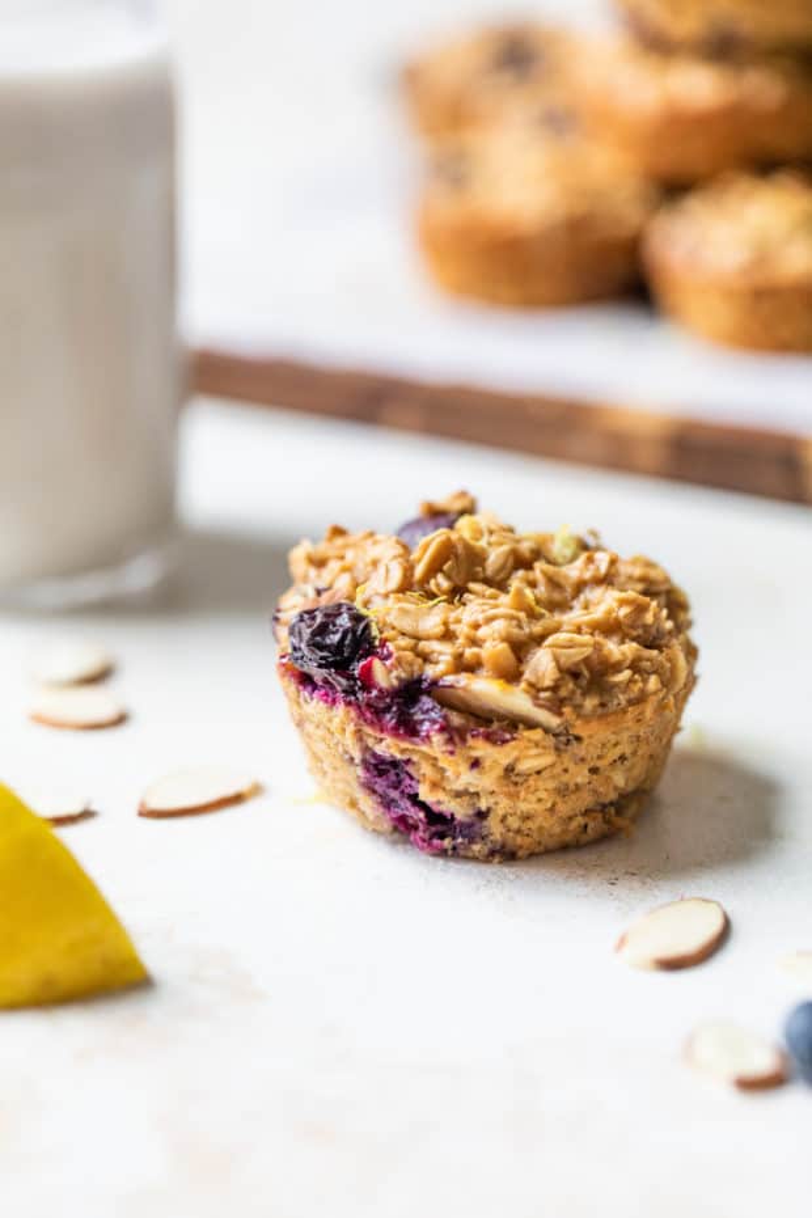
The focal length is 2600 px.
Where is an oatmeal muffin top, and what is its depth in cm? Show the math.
Position in the image: (500, 613)
Endpoints: (292, 566), (693, 656)
Span in the image = √((693 − 292)² + (656 − 566)²) = 411 px
Real span ≈ 6.9 cm
Depth = focal length × real span ÷ span in the image = 2600 × 6.9 ÷ 411 = 43.6 cm
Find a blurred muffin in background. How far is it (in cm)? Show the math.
Position in the image: (533, 216)
Endpoints: (421, 206), (643, 227)
Span in the image = √((643 − 421)² + (227 − 206)²) = 223 px
Real span ≈ 6.3 cm
Depth = focal length × real span ÷ span in the image = 2600 × 6.3 ÷ 223 = 73.5 cm
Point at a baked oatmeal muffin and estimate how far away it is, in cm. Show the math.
Position in the image: (483, 681)
Endpoints: (279, 642), (680, 713)
Span in the image = √((680 − 279)² + (713 − 642)²) = 407 px
Real span ≈ 6.8 cm
Depth = focal length × real span ÷ span in the image = 2600 × 6.8 ÷ 407 = 43.4 cm
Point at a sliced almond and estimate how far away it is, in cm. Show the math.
Position in the image: (494, 701)
Endpoints: (439, 686), (561, 720)
Span in the image = √((561 − 439)² + (720 − 686)²) = 127 px
Real span ≈ 2.1 cm
Depth = focal length × real span ÷ span in the image = 2600 × 2.1 ÷ 127 = 43.0 cm
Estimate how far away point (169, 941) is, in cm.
42.3
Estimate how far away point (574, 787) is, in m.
0.435
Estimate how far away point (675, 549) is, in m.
0.576
